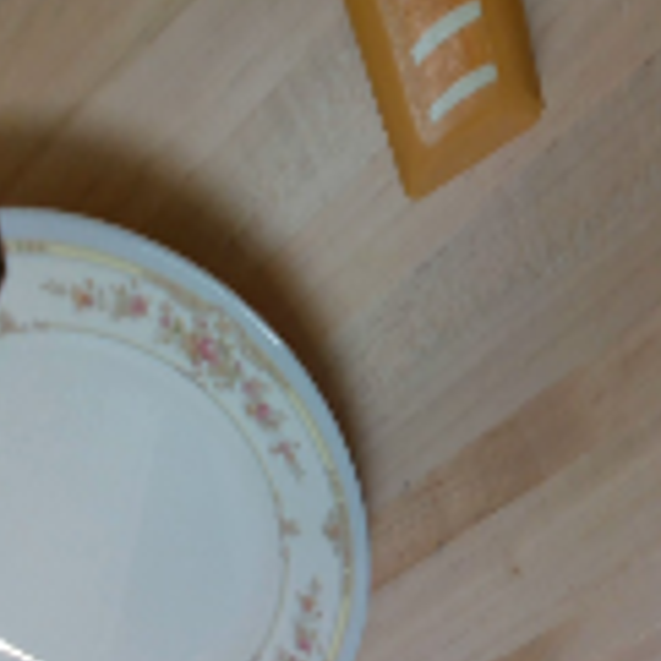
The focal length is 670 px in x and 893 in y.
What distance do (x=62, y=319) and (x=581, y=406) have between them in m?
0.210

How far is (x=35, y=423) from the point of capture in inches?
10.79

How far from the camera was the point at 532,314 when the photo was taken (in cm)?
26.8

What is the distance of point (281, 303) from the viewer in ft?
0.873

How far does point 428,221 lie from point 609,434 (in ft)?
0.373

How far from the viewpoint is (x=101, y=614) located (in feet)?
1.047

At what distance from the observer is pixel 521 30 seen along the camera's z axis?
20.7cm

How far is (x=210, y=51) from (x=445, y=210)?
3.66 inches

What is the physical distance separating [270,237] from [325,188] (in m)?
0.026

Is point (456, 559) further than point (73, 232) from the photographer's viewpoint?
Yes

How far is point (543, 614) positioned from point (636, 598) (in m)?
0.045

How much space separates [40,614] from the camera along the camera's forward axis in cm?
31.9

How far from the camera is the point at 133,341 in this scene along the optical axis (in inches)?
10.04

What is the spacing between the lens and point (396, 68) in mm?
199

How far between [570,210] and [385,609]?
179 mm

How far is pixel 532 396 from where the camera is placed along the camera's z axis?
285mm

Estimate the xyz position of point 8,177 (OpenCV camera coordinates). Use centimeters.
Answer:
(-11.6, -4.1, 24.4)

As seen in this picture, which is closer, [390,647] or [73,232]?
[73,232]

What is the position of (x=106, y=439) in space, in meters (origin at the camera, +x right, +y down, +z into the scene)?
(-0.092, 0.033, 0.278)

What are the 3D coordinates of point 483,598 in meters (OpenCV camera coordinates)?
(0.076, 0.100, 0.340)

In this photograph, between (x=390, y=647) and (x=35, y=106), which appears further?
(x=390, y=647)
